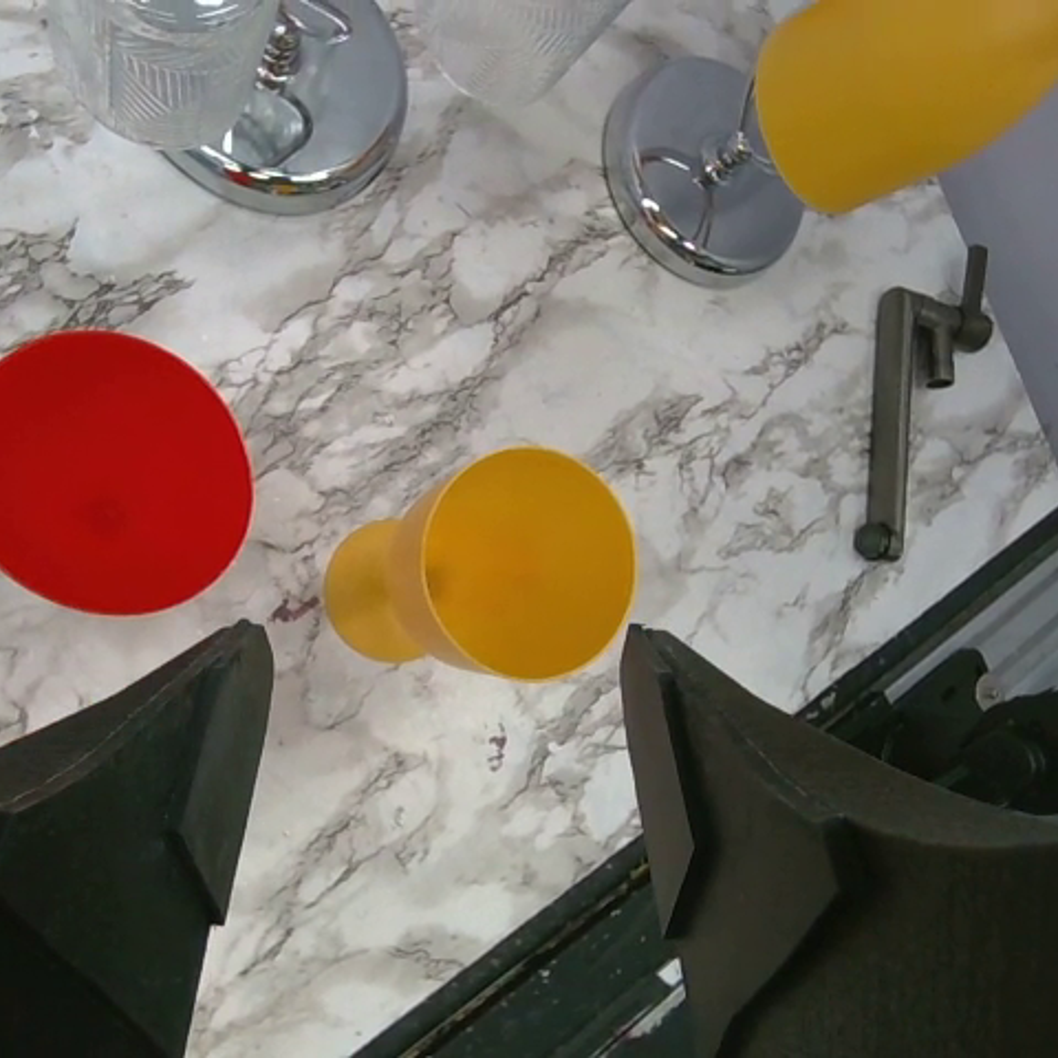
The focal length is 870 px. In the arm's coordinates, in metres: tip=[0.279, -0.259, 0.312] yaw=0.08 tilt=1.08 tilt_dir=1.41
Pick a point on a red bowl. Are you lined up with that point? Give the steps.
Red bowl: pixel (102, 483)
Going straight down, the gripper lands at: (224, 664)
Gap right in the picture ~ -0.057 m
Gap up in the picture ~ 0.053 m
Picture right, in the arm's axes = (cos(yaw), sin(yaw)) = (cos(0.08), sin(0.08)) = (0.997, 0.080)
Picture up, in the arm's axes = (-sin(yaw), cos(yaw)) = (-0.080, 0.997)
Move = gap right * picture right + gap up * picture up = -0.057 * (0.997, 0.080) + 0.053 * (-0.080, 0.997) = (-0.061, 0.048) m
Target = tip + move = (0.279, -0.259) + (-0.061, 0.048) = (0.218, -0.211) m
Length of the move = sqrt((-0.061)**2 + 0.048**2) = 0.078 m
Lined up (within 0.02 m)? 0.078 >= 0.02, so no
